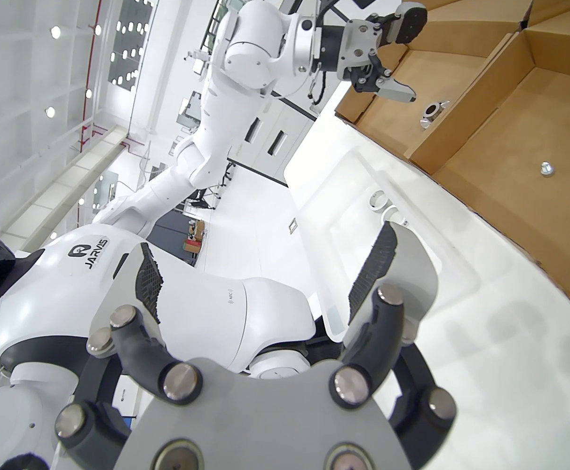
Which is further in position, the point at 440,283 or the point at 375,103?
the point at 375,103

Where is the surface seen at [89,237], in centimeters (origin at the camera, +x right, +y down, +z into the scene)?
(-37.0, 0.5, 38.8)

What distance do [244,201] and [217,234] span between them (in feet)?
3.345

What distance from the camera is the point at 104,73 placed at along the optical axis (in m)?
4.480

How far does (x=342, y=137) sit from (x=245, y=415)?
2.332 ft

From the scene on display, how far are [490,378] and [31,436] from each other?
55.2 centimetres

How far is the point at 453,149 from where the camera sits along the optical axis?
360mm

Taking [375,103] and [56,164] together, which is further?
[56,164]

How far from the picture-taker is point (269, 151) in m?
1.085

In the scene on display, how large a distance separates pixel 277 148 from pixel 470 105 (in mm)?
865

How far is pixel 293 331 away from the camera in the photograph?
52.9 cm

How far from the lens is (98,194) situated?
509.4 cm

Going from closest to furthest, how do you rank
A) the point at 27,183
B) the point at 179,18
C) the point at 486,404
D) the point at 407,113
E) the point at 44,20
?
the point at 486,404, the point at 407,113, the point at 44,20, the point at 27,183, the point at 179,18

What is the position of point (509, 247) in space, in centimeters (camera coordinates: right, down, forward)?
(27.3, 1.6, 27.7)

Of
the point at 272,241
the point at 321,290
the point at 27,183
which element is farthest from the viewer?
the point at 27,183

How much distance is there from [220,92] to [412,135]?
1.217 feet

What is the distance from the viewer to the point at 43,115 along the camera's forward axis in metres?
3.652

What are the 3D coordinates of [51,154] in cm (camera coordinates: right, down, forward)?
(-492.1, -167.8, 411.4)

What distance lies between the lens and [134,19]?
13.484ft

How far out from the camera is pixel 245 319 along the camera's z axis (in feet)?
1.622

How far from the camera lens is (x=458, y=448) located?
255 millimetres

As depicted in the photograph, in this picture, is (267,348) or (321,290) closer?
(321,290)

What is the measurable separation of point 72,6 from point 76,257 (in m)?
6.124
